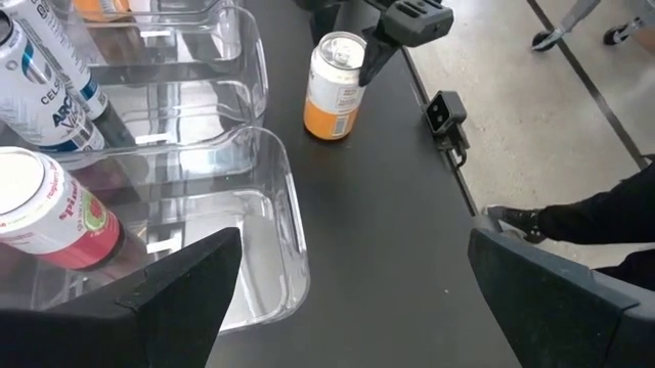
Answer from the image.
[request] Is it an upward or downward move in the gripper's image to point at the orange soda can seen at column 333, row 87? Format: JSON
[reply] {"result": "up"}
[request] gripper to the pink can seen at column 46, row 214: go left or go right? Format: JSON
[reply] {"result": "left"}
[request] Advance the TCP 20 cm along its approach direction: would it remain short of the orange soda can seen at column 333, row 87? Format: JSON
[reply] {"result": true}
